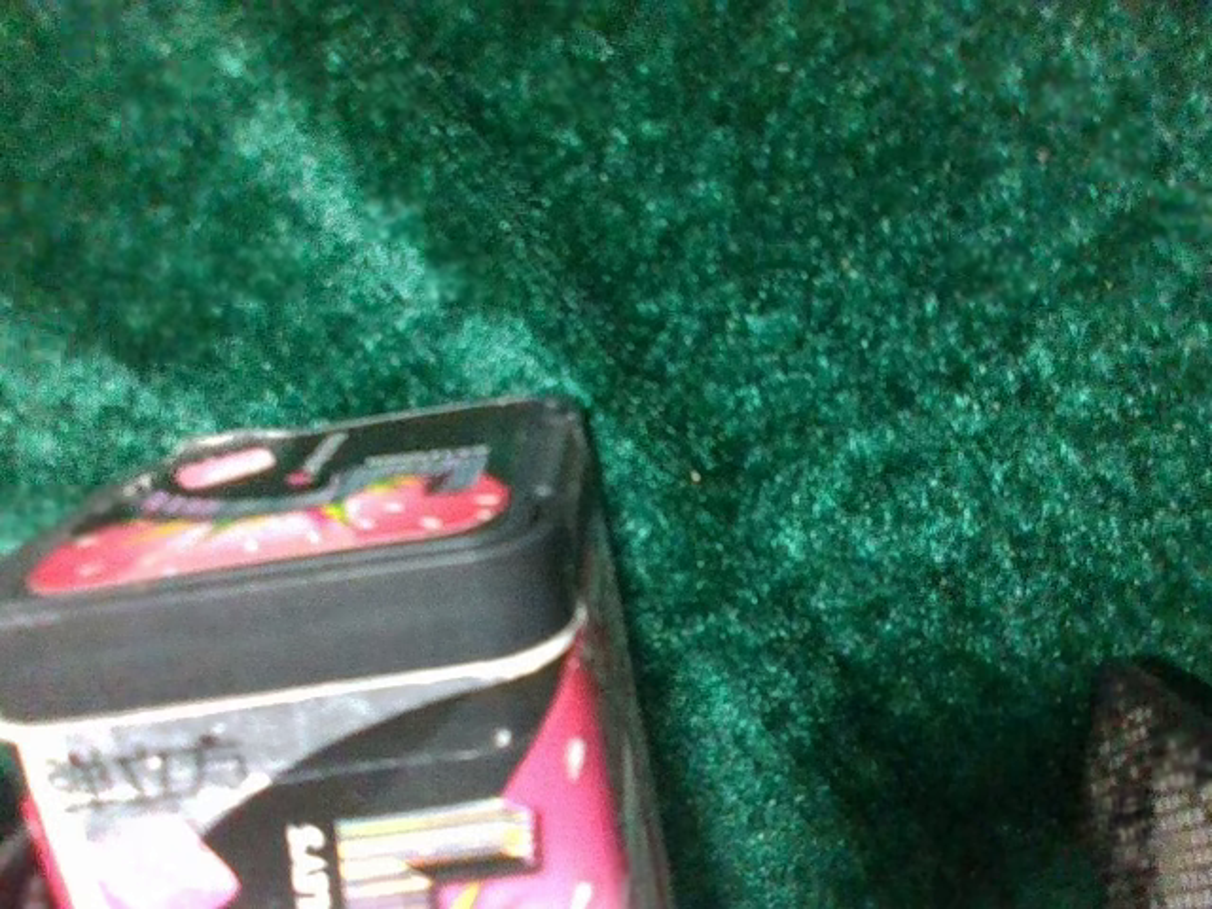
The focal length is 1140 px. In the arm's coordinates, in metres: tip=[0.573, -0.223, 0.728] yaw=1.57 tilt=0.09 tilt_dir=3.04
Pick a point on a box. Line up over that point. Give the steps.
Box: pixel (317, 671)
Going straight down, the gripper lands at: (645, 754)
Error right in the image: about -0.024 m
Error up in the image: about 0.029 m
Image right, in the arm's axes = (cos(yaw), sin(yaw)) = (cos(1.57), sin(1.57)) = (0.001, 1.000)
Image up, in the arm's axes = (-sin(yaw), cos(yaw)) = (-1.000, 0.001)
Move = error right * image right + error up * image up = -0.024 * (0.001, 1.000) + 0.029 * (-1.000, 0.001) = (-0.029, -0.024) m
New position = tip + move = (0.573, -0.223) + (-0.029, -0.024) = (0.544, -0.247) m
Length of the move = sqrt((-0.029)^2 + (-0.024)^2) = 0.038 m
Lined up before moving (within 0.02 m)? 0.038 >= 0.02, so no
